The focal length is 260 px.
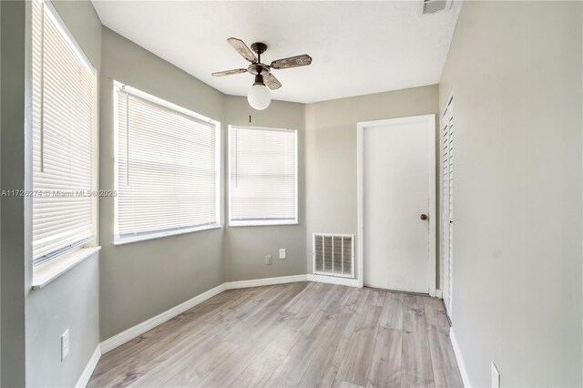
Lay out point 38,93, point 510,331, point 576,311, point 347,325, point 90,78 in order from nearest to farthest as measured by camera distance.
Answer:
point 576,311 → point 510,331 → point 38,93 → point 90,78 → point 347,325

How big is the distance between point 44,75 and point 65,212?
2.49 feet

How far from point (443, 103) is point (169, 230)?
3151 millimetres

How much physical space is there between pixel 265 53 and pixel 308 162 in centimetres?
168

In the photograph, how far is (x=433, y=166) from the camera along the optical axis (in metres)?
3.16

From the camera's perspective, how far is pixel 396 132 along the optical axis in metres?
3.39

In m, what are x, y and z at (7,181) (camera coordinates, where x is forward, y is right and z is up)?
(1.13, -1.21, 0.05)

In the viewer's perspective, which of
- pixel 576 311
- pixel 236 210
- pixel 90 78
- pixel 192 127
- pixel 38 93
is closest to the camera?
pixel 576 311

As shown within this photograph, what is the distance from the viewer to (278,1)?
5.92ft

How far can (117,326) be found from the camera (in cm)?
219

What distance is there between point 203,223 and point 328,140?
1.99 meters

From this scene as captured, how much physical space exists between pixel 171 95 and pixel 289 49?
1276 mm

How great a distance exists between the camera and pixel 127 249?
227 cm

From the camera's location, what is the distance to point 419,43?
2293mm

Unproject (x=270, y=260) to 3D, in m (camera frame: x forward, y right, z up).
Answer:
(3.67, -0.30, -0.93)

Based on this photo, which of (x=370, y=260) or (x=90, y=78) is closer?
(x=90, y=78)

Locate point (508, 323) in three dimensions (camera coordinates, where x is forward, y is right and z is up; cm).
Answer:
(107, 88, -53)

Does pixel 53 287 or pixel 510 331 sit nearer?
pixel 510 331

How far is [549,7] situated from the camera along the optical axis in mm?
765

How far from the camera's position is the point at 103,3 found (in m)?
1.85

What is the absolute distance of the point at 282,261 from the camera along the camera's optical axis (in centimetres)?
372

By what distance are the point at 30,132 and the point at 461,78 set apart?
8.34 ft

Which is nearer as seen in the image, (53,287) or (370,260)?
(53,287)
